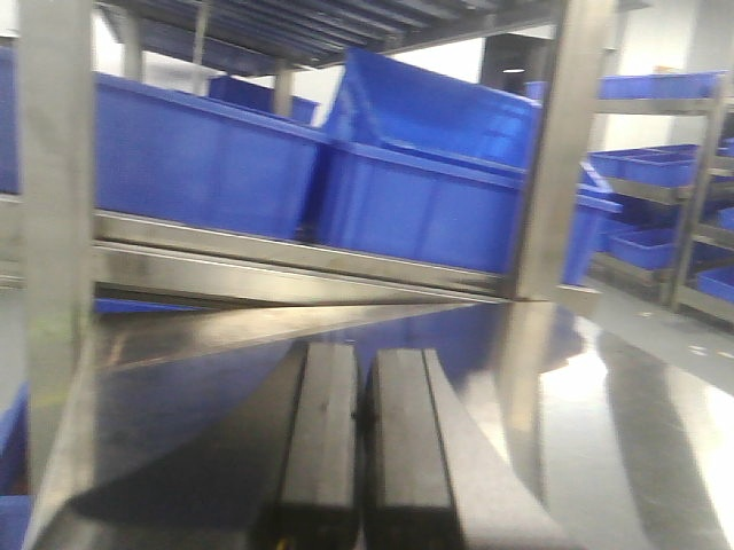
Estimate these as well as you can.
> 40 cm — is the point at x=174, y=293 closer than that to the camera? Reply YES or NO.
NO
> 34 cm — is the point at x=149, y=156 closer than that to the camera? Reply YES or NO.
NO
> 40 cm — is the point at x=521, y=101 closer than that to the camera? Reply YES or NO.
NO
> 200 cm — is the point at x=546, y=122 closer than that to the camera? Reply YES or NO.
YES
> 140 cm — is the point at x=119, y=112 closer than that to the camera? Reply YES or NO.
YES
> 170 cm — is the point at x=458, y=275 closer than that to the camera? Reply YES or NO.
YES
